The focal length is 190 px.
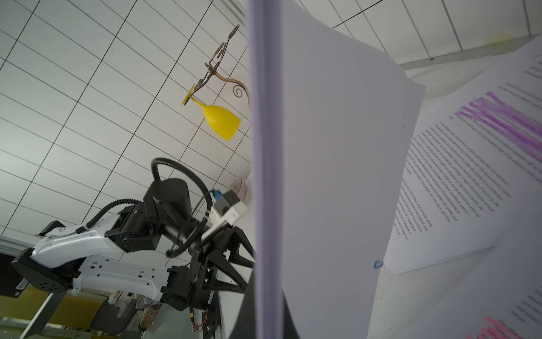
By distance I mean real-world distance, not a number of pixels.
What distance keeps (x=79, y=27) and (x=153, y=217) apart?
61.1 cm

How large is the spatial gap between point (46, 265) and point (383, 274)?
62.3 cm

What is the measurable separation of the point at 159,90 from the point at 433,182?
0.765 meters

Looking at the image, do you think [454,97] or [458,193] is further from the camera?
[454,97]

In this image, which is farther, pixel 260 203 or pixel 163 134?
pixel 163 134

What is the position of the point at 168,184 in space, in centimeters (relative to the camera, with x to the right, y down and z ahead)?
(-16.8, 2.4, 33.7)

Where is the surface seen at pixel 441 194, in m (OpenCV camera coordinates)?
(0.243, 0.032, 0.257)

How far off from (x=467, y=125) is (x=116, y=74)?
2.827ft

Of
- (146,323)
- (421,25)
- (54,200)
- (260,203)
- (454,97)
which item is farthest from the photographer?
(146,323)

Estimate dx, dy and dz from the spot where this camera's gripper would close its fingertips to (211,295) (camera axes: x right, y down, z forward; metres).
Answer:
(-0.153, 0.292, 0.459)

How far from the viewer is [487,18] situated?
11.40 inches

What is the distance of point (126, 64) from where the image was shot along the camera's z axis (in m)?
0.607

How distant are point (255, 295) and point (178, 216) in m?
0.296

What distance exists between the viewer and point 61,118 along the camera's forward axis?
0.582 metres

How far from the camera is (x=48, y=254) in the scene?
376 millimetres

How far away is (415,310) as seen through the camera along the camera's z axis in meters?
0.224

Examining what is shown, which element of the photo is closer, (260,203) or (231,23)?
(260,203)

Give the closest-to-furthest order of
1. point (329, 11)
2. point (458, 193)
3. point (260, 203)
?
point (260, 203) → point (458, 193) → point (329, 11)

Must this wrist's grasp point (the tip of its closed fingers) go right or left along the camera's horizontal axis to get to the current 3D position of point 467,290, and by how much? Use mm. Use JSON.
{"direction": "right", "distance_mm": 217}

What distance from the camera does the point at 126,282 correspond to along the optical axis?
45.7 centimetres

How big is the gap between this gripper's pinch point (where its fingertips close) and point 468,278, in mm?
253

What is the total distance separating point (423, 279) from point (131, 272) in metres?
0.588

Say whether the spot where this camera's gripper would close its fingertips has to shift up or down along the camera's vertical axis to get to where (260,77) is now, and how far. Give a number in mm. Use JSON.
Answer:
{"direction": "up", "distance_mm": 71}

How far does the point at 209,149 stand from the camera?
2.508 ft

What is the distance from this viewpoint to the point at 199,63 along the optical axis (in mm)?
679

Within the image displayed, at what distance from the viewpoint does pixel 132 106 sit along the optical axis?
0.640 meters

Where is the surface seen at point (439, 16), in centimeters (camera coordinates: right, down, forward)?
(30.3, -24.5, 32.6)
